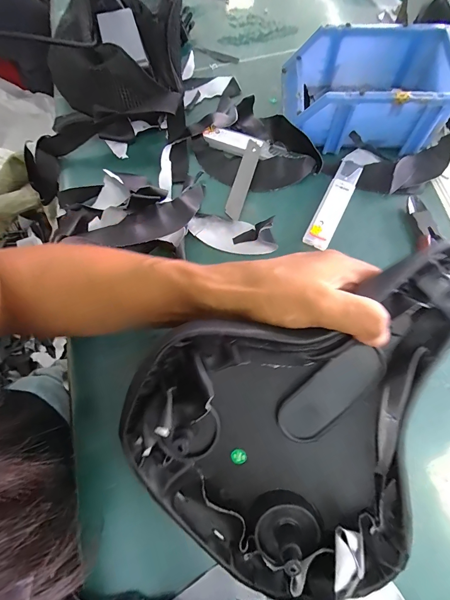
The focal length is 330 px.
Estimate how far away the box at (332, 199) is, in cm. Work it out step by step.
Endpoints: (355, 162), (313, 247)
Actual size ≈ 10.0 cm
Size in the image = √((355 - 313)² + (247 - 162)²) = 95 px
Distance = focal length · actual size / size in the image = 330 · 10.0 / 95 = 34.7 cm
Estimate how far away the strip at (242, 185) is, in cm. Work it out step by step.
Endpoints: (255, 141), (230, 218)
Actual size ≈ 9.2 cm
Size in the image = √((255 - 230)² + (218 - 141)²) = 81 px
Distance = focal length · actual size / size in the image = 330 · 9.2 / 81 = 37.5 cm
